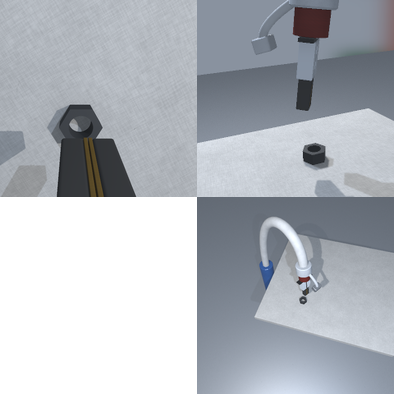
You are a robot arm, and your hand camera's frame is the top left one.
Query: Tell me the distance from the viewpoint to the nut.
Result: 7.2 inches.
